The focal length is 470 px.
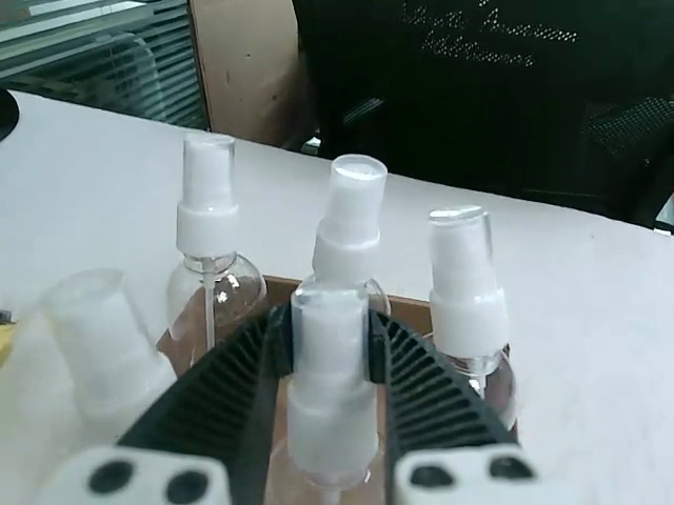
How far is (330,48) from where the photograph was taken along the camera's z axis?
542 millimetres

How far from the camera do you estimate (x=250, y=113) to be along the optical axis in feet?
4.270

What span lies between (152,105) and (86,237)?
774 mm

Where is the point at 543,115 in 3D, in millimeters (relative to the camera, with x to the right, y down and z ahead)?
(200, -140, 485)

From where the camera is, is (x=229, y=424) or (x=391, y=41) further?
(x=391, y=41)

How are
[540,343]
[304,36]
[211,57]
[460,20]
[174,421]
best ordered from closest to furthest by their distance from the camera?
[174,421] < [540,343] < [460,20] < [304,36] < [211,57]

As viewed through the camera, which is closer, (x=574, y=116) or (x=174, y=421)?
(x=174, y=421)

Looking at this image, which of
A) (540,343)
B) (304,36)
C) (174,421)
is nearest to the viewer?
(174,421)

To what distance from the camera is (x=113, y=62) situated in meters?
0.920

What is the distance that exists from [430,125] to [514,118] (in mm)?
95

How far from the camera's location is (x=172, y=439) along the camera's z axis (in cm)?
8.4

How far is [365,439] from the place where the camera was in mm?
140

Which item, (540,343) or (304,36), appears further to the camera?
(304,36)

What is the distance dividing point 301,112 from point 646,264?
1361mm

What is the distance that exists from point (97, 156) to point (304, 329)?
1.369ft

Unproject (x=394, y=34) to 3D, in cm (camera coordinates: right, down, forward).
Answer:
(4.8, -22.2, 48.2)

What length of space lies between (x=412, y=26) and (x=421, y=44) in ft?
0.065

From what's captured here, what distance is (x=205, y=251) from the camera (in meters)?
0.175

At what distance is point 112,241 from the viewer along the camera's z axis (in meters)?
0.358

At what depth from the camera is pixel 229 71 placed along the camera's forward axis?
116.3 cm

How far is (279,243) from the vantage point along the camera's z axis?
36.6cm

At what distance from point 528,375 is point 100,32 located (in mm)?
946

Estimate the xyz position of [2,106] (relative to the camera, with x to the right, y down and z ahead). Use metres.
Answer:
(-0.366, -0.156, 0.503)
